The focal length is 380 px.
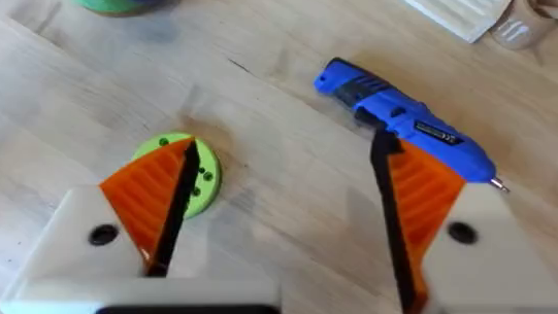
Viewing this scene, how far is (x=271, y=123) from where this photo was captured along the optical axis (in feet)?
1.408

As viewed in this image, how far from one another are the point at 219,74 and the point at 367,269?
0.271 metres

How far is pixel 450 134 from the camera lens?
0.392 metres

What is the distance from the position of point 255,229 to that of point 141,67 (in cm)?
23.1

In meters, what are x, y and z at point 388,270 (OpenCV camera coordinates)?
(0.112, 0.116, 0.394)

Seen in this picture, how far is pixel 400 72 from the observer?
0.455m

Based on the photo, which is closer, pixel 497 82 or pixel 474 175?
pixel 474 175

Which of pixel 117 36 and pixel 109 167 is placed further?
pixel 117 36

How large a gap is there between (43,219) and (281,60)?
1.020 feet

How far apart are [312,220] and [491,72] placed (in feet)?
0.950

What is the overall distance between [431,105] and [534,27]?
139 millimetres

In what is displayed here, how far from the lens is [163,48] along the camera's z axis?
447mm

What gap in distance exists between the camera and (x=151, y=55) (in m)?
0.444

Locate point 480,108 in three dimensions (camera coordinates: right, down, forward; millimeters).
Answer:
(238, -58, 448)

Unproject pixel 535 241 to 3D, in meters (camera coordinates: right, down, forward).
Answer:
(0.273, 0.090, 0.409)

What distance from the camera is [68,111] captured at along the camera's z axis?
1.375 ft

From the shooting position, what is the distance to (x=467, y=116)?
0.445 metres

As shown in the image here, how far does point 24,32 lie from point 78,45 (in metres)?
0.070

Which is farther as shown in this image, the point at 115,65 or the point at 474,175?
the point at 115,65

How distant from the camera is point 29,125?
412 millimetres

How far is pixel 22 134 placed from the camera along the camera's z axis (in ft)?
1.342
